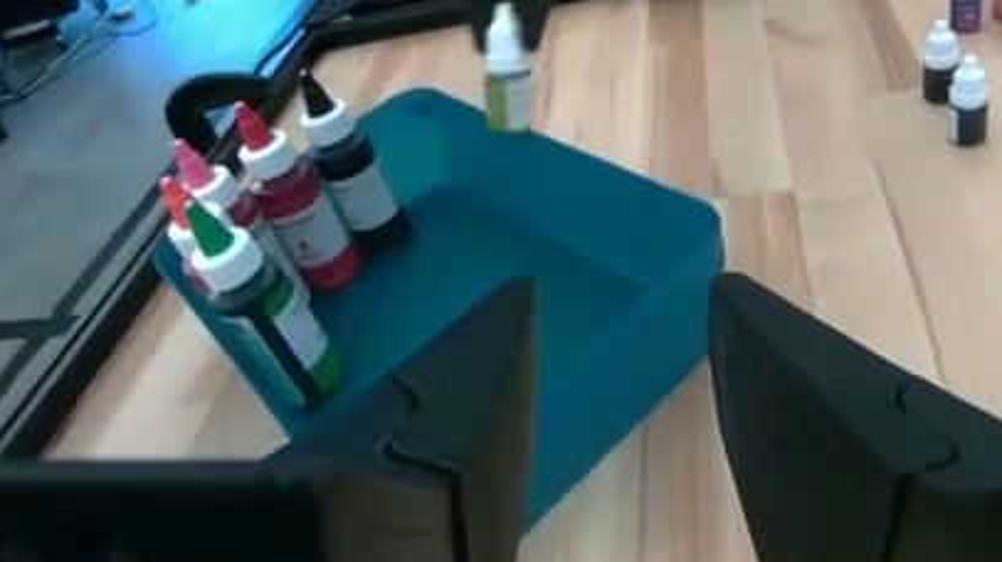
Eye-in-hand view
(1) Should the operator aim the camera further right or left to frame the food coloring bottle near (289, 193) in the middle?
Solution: Left
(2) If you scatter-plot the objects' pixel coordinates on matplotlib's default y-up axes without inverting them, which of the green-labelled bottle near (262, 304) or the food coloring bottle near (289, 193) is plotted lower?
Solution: The food coloring bottle
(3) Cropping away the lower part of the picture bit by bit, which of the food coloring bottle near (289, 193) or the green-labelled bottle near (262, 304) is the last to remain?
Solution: The food coloring bottle
